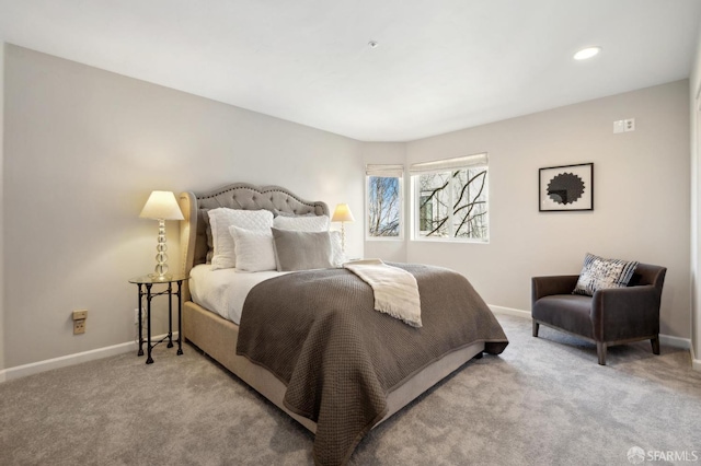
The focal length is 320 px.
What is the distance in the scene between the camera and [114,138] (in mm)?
2785

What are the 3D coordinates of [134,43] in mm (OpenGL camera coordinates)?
(-1576, 1385, -2344)

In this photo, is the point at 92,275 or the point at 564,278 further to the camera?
the point at 564,278

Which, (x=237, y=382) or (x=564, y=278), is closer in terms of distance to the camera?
(x=237, y=382)

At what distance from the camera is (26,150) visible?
2408mm

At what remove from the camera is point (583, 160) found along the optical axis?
3457 mm

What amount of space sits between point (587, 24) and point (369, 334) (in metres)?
2.44

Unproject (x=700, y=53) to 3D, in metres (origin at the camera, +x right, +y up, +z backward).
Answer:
(2.38, 1.23, -2.19)

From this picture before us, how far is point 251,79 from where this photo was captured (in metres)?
2.93

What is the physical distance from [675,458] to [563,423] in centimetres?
44

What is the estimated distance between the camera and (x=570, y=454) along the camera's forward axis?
153 centimetres

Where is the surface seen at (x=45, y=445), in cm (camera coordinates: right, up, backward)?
(-153, -107, -162)

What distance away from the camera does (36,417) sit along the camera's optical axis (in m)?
1.86

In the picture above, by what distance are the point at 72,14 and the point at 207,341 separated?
241 centimetres

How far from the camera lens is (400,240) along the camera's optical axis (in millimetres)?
5129

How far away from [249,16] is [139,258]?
7.39ft

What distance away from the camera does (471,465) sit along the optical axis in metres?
1.47

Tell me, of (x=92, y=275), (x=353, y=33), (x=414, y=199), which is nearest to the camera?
(x=353, y=33)

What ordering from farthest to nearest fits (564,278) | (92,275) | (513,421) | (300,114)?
(300,114)
(564,278)
(92,275)
(513,421)

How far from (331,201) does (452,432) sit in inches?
134

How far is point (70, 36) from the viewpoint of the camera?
2.27 meters

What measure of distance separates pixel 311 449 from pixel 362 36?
8.36 feet
